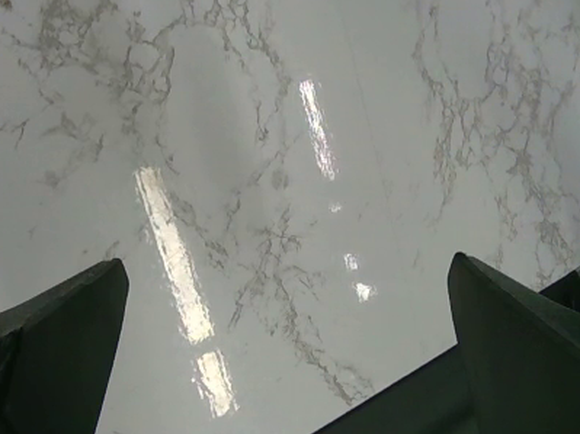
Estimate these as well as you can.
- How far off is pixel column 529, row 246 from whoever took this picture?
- Maybe 48.6 cm.
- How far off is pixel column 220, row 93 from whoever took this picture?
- Maybe 33.6 cm.
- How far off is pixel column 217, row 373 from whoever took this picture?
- Maybe 34.5 cm.
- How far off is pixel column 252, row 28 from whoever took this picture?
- Maybe 34.4 cm.
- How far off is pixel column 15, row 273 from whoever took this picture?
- Maybe 28.5 cm.
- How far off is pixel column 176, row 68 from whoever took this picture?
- Maybe 32.2 cm.
